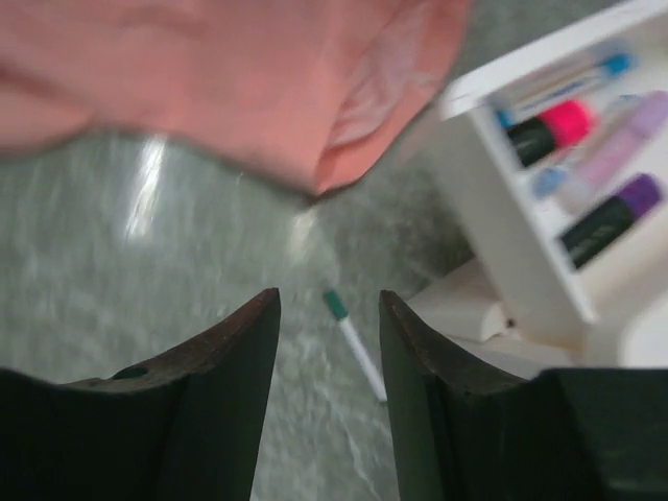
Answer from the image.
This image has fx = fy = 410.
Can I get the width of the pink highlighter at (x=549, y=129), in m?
0.027 m.
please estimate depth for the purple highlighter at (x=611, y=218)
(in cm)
26.2 cm.
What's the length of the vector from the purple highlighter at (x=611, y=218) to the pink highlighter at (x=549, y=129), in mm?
70 mm.
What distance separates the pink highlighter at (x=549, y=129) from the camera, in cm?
26.1 cm.
